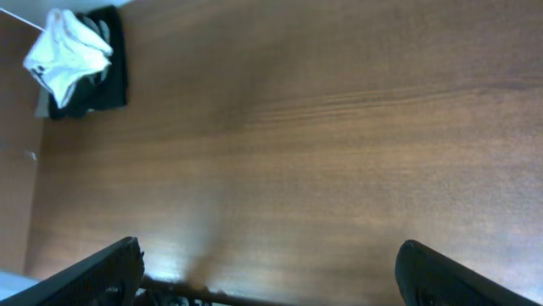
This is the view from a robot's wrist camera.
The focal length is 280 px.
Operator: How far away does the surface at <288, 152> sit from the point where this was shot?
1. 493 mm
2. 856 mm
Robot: 1.
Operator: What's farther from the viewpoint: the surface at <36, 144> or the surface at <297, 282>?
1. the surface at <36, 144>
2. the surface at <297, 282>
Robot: 1.
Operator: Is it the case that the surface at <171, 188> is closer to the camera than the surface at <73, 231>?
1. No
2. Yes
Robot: 2.
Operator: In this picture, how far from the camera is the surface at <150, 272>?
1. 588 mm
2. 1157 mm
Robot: 1.
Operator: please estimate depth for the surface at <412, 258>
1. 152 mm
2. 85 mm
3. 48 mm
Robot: 2.
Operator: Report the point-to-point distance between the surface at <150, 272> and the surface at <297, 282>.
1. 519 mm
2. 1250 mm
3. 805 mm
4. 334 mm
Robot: 4.
